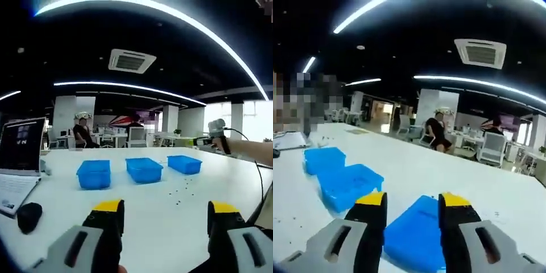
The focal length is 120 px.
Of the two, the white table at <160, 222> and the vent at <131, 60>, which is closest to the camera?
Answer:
The white table
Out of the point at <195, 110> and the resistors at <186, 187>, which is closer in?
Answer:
The resistors at <186, 187>
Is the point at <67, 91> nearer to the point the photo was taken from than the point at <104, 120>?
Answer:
Yes
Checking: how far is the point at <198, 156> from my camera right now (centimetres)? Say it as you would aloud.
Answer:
Eighty-three centimetres
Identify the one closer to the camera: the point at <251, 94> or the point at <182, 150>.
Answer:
The point at <182, 150>
